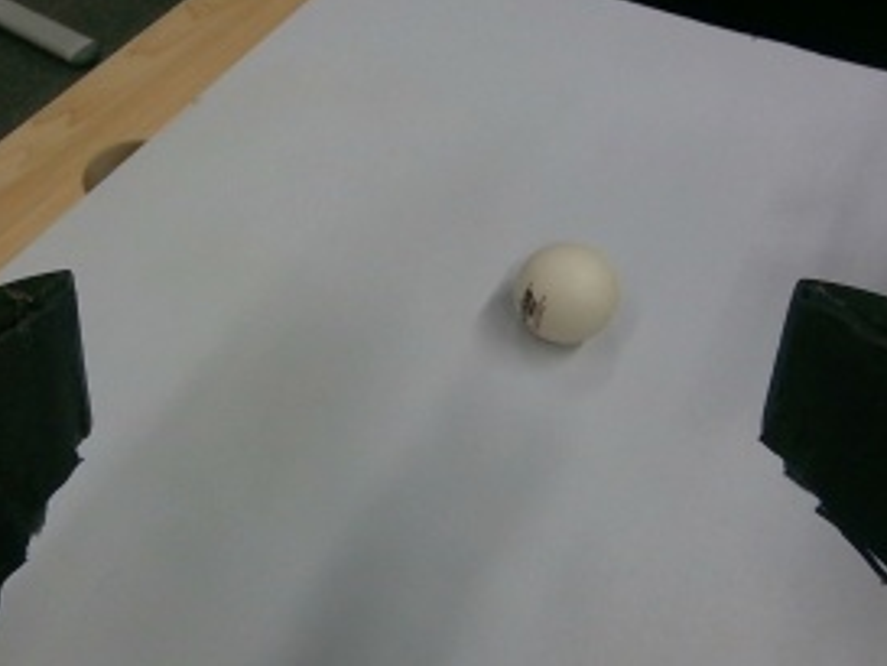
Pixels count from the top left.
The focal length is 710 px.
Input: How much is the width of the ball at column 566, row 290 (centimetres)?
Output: 4.1
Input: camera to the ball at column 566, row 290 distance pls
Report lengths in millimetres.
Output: 265
